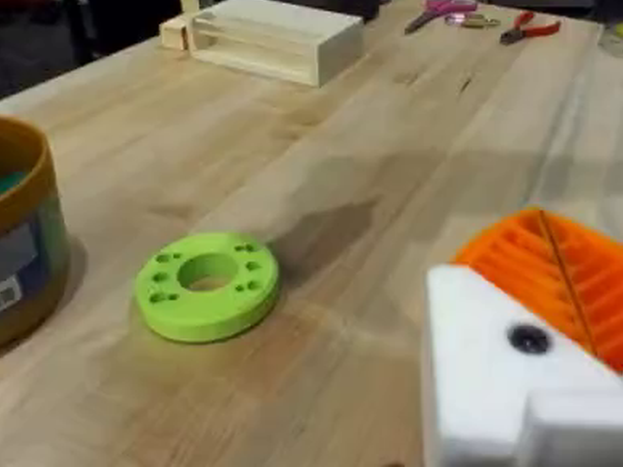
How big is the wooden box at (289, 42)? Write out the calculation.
Actual span ≈ 20.9 cm
Edge pixels: (190, 23), (359, 56)
Apparent span = √((359 − 190)² + (56 − 23)²) = 172 px
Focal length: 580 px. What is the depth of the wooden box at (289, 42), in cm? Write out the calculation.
Distance = focal length × actual span ÷ apparent span = 580 × 20.9 ÷ 172 = 70.5 cm
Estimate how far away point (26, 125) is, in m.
0.366
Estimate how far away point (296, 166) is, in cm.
52.7
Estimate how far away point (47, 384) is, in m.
0.324
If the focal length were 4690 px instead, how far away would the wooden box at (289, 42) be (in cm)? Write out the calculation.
Distance = focal length × actual span ÷ apparent span = 4690 × 20.9 ÷ 172 = 569.9 cm
